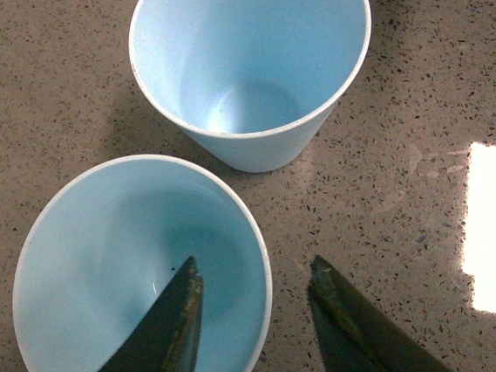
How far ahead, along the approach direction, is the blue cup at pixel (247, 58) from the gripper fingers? 0.107 meters
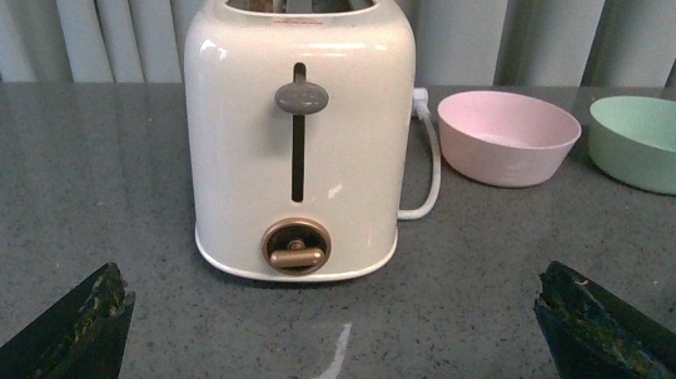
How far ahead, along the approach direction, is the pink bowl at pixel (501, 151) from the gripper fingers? 0.264 meters
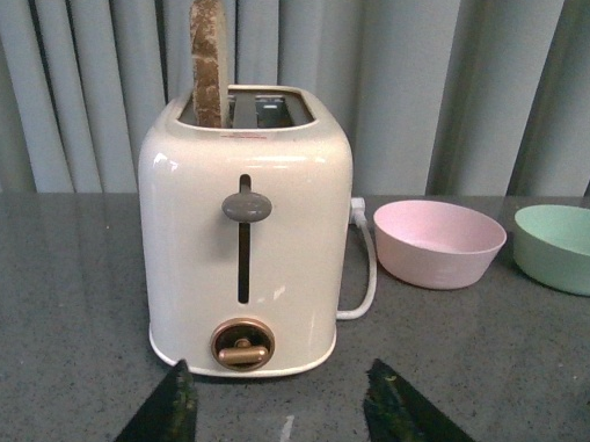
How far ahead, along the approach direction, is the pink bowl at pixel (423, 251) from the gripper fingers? 0.267 meters
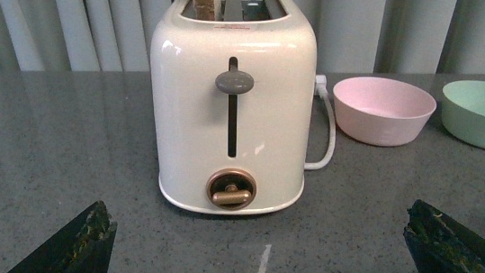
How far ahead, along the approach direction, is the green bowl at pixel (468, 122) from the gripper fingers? 0.280 meters
